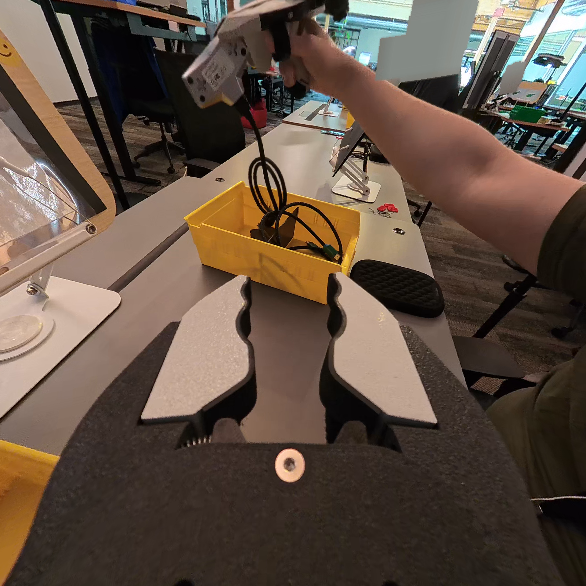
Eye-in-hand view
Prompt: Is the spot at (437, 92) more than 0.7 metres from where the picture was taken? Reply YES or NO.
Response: YES

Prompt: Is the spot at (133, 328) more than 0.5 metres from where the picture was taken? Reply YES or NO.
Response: NO

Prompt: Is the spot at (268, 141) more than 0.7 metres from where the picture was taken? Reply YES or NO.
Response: YES

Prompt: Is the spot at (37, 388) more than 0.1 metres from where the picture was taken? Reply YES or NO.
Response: YES

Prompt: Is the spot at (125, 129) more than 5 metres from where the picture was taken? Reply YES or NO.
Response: NO

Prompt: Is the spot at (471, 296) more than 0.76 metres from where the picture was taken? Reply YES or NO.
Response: YES

